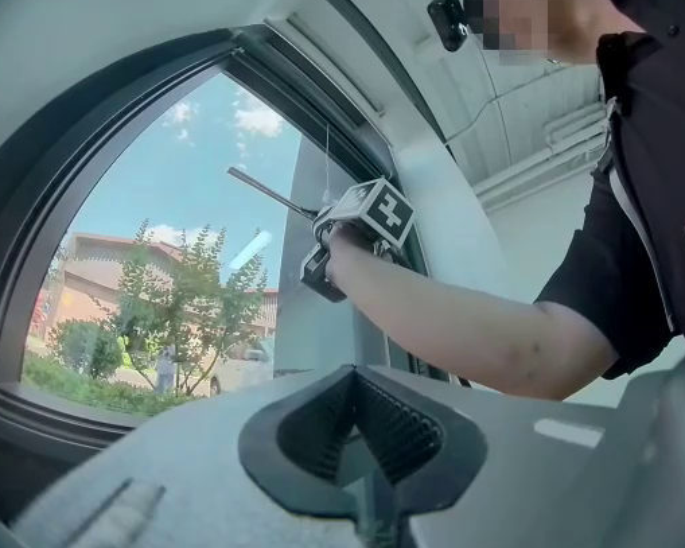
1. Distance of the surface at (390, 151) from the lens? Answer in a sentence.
The depth is 86.0 centimeters.
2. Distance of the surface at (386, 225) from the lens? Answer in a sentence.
The depth is 23.1 centimeters.
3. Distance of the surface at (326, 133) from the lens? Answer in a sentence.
The depth is 56.6 centimeters.
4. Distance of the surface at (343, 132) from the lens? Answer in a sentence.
The depth is 57.6 centimeters.
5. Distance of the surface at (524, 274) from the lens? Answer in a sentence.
The depth is 153.0 centimeters.
